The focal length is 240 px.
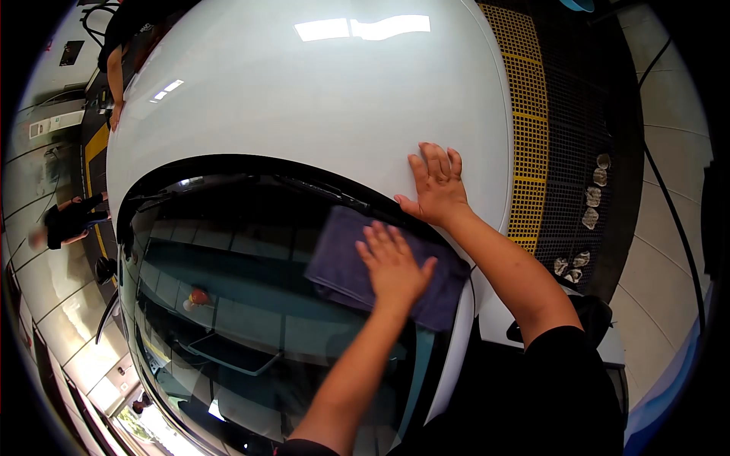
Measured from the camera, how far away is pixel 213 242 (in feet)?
3.570

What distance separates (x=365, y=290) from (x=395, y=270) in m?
0.074

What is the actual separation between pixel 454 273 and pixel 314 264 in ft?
0.914

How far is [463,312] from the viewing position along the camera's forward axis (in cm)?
44.9

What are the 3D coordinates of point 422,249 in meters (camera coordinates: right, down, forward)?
(0.119, 0.053, 0.449)

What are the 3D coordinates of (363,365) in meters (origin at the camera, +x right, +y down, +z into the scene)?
(0.004, 0.222, 0.319)

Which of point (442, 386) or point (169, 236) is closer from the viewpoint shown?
point (442, 386)

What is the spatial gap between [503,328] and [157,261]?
1.472 metres

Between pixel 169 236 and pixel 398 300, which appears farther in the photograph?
pixel 169 236

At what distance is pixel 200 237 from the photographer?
3.485 ft

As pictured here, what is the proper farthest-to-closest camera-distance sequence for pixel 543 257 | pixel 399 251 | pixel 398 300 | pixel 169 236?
pixel 543 257 > pixel 169 236 > pixel 399 251 > pixel 398 300

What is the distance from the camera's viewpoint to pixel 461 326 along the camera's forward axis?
446 millimetres

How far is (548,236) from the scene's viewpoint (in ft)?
4.054

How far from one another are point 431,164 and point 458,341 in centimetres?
37.9

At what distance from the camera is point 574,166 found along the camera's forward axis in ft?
3.345

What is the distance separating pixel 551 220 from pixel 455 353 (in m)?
1.340

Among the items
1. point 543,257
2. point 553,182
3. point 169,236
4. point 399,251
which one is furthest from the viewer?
point 543,257

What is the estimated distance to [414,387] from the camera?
43.4 cm

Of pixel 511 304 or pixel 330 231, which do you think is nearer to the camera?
pixel 511 304

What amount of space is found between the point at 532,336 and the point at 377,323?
246mm

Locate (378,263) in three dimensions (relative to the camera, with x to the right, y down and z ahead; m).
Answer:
(0.032, 0.076, 0.431)

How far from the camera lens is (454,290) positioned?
444 millimetres

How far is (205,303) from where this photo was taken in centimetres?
59.5
